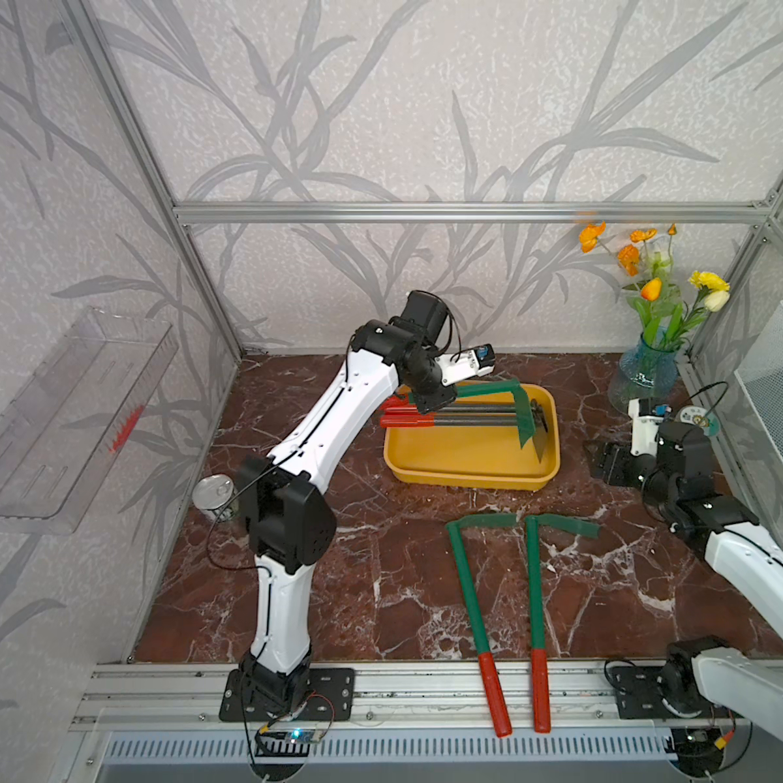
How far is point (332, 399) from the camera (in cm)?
56.0
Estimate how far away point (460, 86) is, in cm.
81.4
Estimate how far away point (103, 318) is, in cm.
78.1
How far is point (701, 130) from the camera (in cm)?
87.1
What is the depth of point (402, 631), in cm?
81.4
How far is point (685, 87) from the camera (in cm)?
81.9
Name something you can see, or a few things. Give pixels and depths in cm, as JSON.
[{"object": "tin can", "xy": [215, 494], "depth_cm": 91.9}, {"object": "artificial flower bouquet", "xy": [666, 314], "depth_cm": 95.8}]
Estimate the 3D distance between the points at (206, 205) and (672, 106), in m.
0.886
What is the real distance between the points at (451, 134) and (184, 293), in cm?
65.6
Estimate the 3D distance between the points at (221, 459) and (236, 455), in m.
0.030
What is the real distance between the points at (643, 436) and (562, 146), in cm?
55.3
